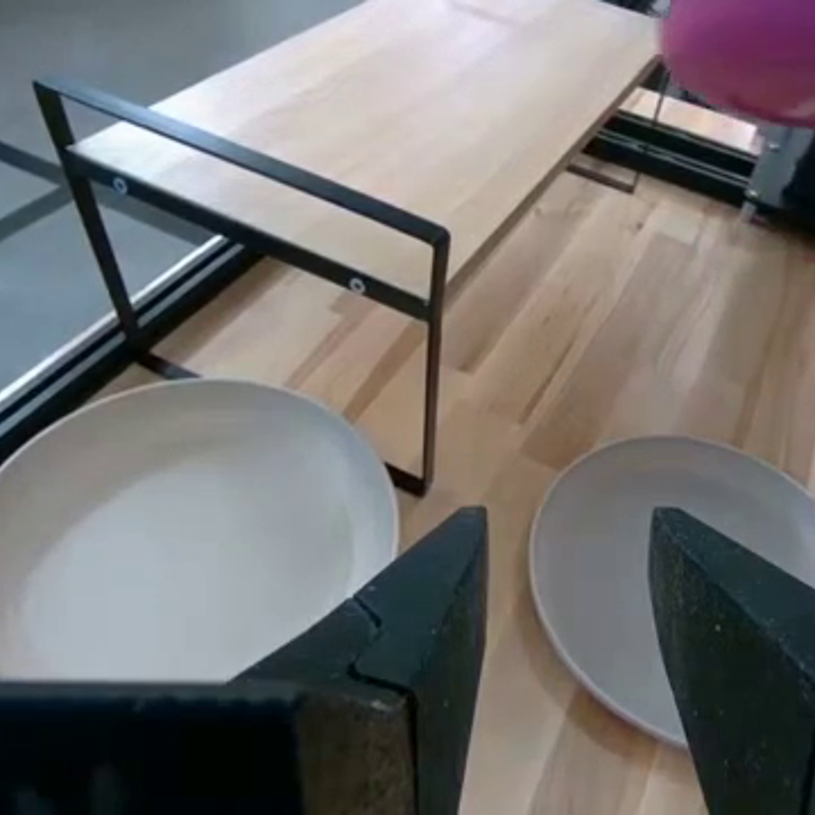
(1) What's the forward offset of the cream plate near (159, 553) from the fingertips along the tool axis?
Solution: ~0.226 metres
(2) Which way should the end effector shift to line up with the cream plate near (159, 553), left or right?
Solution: left
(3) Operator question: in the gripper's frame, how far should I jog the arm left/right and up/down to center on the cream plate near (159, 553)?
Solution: left: 0.189 metres and down: 0.137 metres
